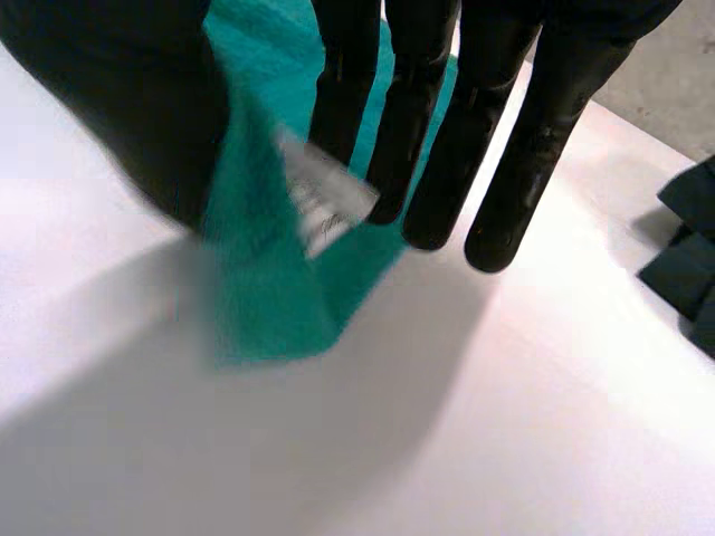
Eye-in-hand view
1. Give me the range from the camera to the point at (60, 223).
126 millimeters
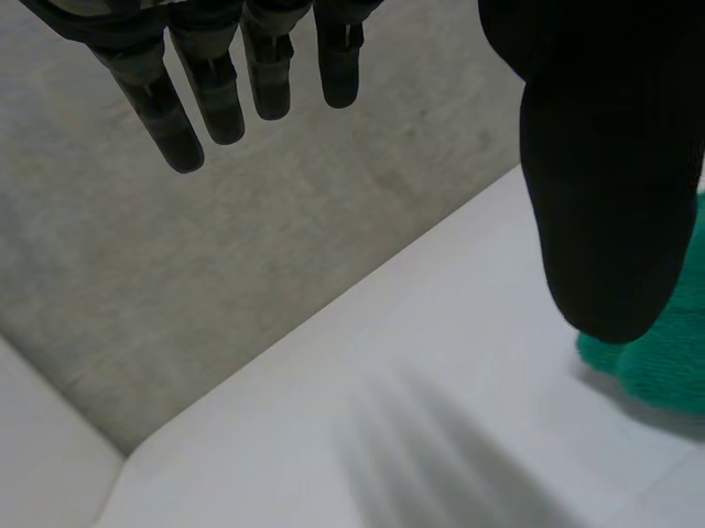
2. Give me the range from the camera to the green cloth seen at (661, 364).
209 millimeters
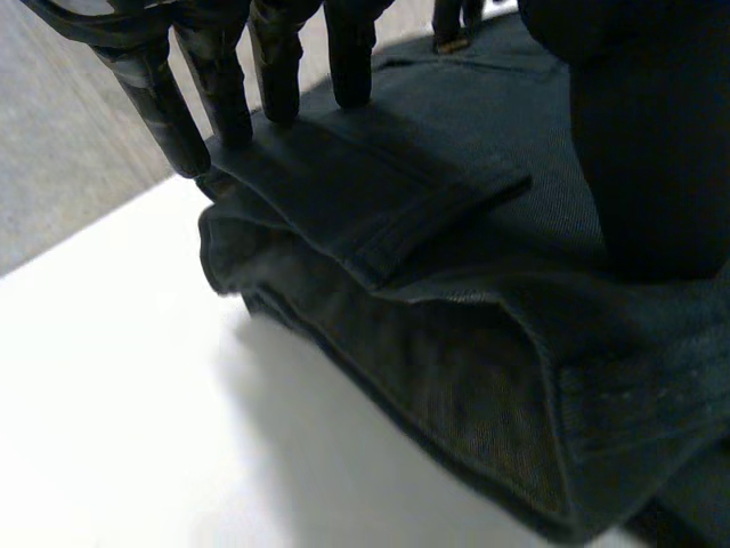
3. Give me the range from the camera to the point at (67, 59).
515 millimeters
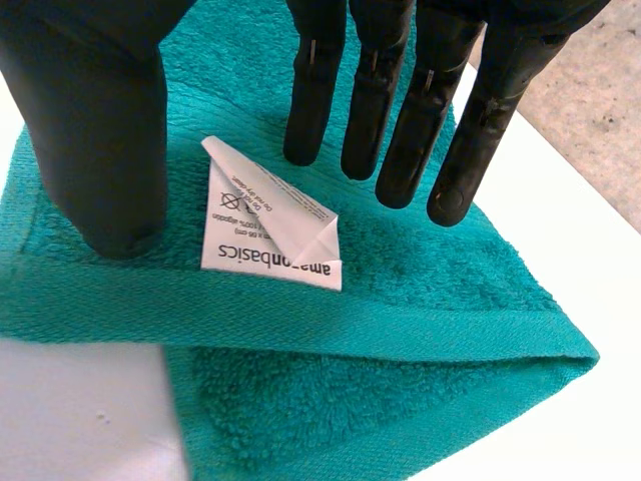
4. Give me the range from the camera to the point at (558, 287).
267 millimeters
